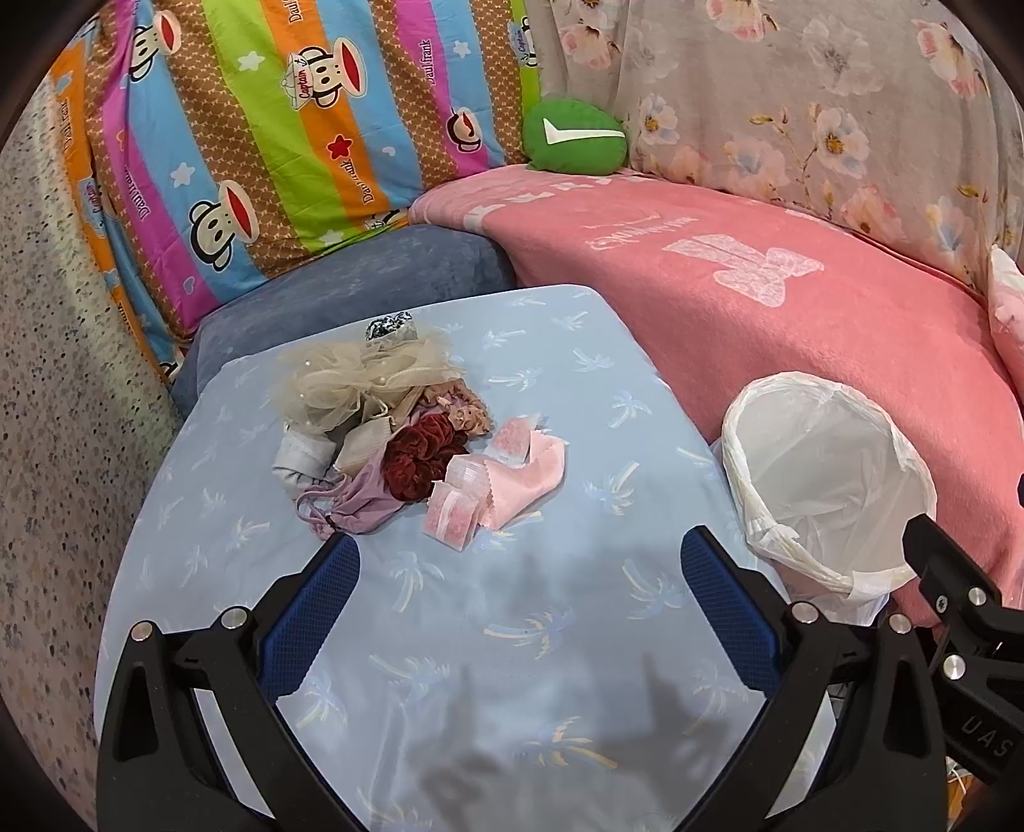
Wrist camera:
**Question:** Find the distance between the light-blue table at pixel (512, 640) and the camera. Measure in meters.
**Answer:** 0.224 meters

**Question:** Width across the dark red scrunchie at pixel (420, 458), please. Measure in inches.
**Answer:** 2.0 inches

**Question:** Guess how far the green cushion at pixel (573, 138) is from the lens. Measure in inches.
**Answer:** 40.7 inches

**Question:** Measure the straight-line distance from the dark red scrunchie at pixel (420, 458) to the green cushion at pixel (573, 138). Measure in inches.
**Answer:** 48.0 inches

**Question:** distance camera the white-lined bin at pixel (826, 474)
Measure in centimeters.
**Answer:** 37.9 centimeters

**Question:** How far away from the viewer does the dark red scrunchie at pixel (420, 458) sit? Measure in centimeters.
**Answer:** 29.8 centimeters

